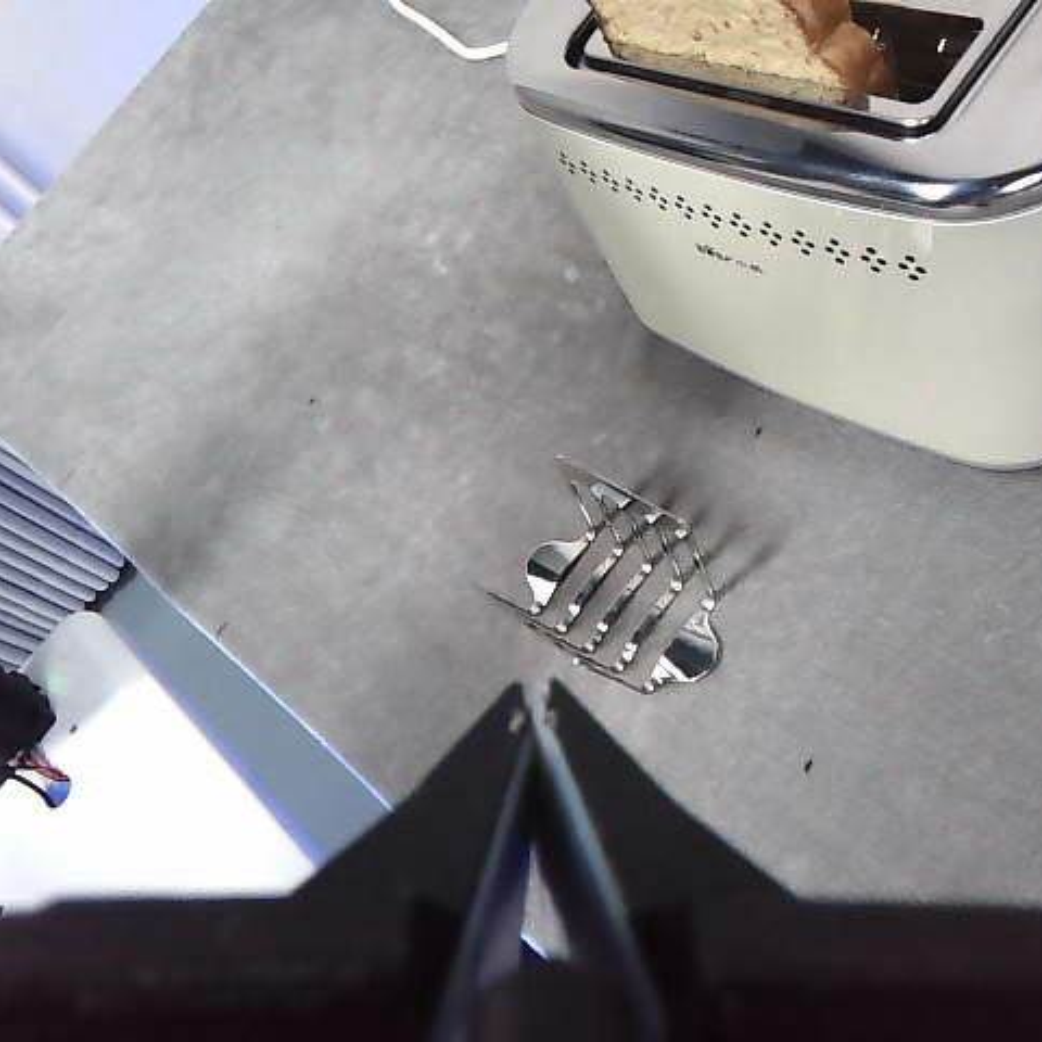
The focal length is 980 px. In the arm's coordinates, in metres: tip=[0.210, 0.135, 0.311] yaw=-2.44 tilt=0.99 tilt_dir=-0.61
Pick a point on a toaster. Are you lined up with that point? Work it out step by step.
Toaster: at (960, 261)
Going straight down, the gripper lands at: (832, 1014)
Error right in the image ~ 0.088 m
Error up in the image ~ 0.190 m
Image right, in the arm's axes = (cos(yaw), sin(yaw)) = (cos(-2.44), sin(-2.44)) = (-0.764, -0.645)
Image up, in the arm's axes = (-sin(yaw), cos(yaw)) = (0.645, -0.764)
Move = error right * image right + error up * image up = 0.088 * (-0.764, -0.645) + 0.190 * (0.645, -0.764) = (0.055, -0.202) m
Goal = tip + move = (0.210, 0.135) + (0.055, -0.202) = (0.265, -0.067) m
Distance to move = sqrt(0.055**2 + (-0.202)**2) = 0.209 m
Lined up (within 0.02 m)? 0.209 >= 0.02, so no
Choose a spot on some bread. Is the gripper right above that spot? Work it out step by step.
Bread: at (806, 48)
Going straight down, the gripper lands at: (832, 1014)
Error right in the image ~ 0.055 m (measured in the arm's xy plane; from this camera angle, the point appears left of the landing spot)
Error up in the image ~ 0.251 m
Image right, in the arm's axes = (cos(yaw), sin(yaw)) = (cos(-2.44), sin(-2.44)) = (-0.764, -0.645)
Image up, in the arm's axes = (-sin(yaw), cos(yaw)) = (0.645, -0.764)
Move = error right * image right + error up * image up = 0.055 * (-0.764, -0.645) + 0.251 * (0.645, -0.764) = (0.120, -0.227) m
Goal = tip + move = (0.210, 0.135) + (0.120, -0.227) = (0.330, -0.092) m
Distance to move = sqrt(0.120**2 + (-0.227)**2) = 0.257 m
Lined up (within 0.02 m)? 0.257 >= 0.02, so no
